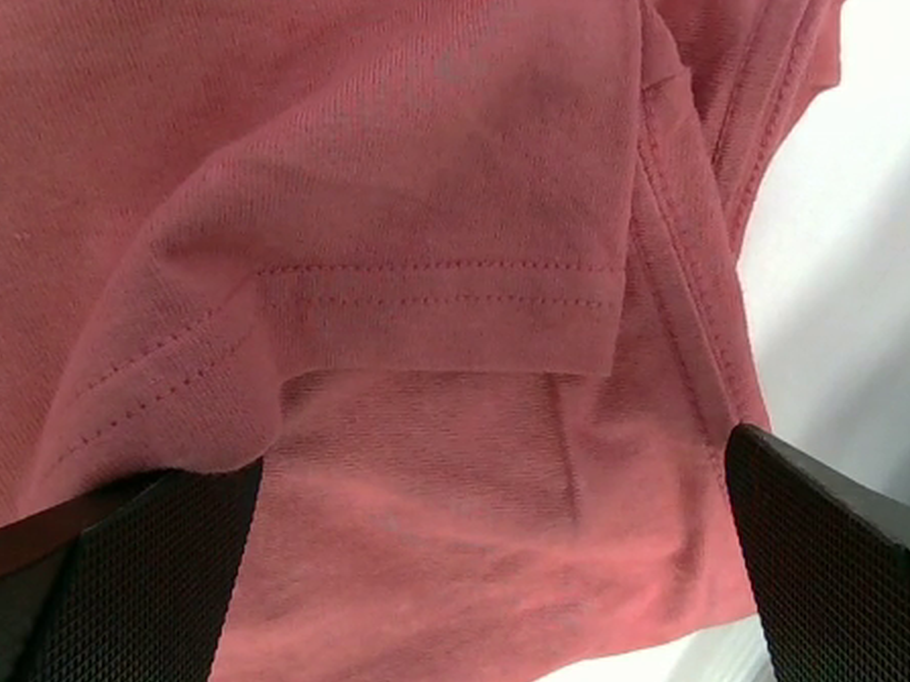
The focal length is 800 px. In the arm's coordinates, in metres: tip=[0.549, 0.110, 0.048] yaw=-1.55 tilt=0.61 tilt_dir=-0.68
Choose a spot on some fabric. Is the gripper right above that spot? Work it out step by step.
Fabric: pixel (343, 163)
Where the gripper would land: (457, 396)
Error right in the image ≈ -0.021 m
Error up in the image ≈ 0.049 m
Image right, in the arm's axes = (cos(yaw), sin(yaw)) = (cos(-1.55), sin(-1.55)) = (0.021, -1.000)
Image up, in the arm's axes = (-sin(yaw), cos(yaw)) = (1.000, 0.021)
Move = error right × image right + error up × image up = -0.021 × (0.021, -1.000) + 0.049 × (1.000, 0.021) = (0.049, 0.022) m
New position = tip + move = (0.549, 0.110) + (0.049, 0.022) = (0.598, 0.132) m
Length of the move = √(0.049² + 0.022²) = 0.054 m
Lined up (within 0.02 m)? 0.054 ≥ 0.02, so no
